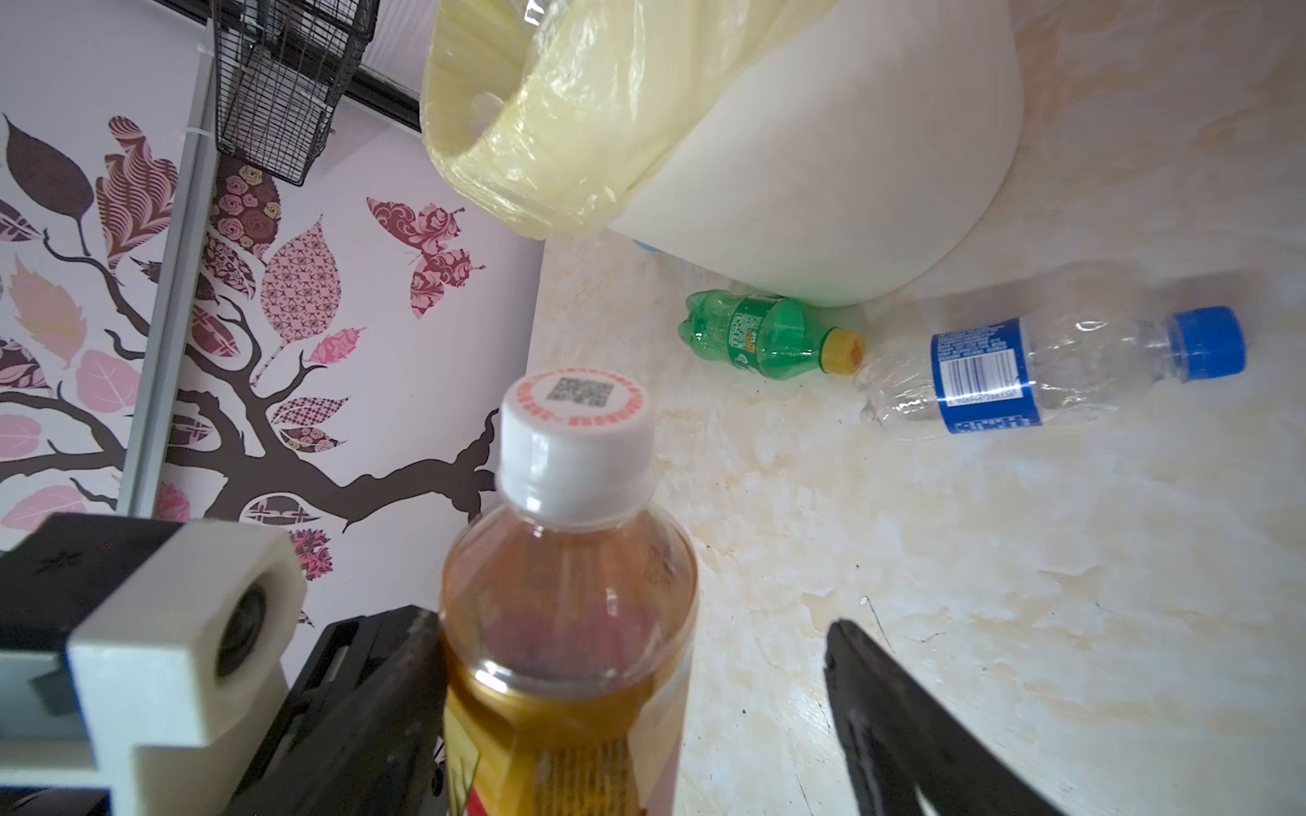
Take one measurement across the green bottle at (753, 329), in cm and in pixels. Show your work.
True span ≈ 15.1 cm
Edge pixels: (688, 311), (860, 361)
Span in pixels = √((860 - 688)² + (361 - 311)²) = 179 px
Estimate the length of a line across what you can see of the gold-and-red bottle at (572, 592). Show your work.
True span ≈ 5.2 cm
Edge pixels: (442, 592), (696, 592)
Span in pixels = 696 - 442 = 254 px
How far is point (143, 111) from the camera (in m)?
0.53
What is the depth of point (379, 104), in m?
0.67
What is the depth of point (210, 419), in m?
0.58
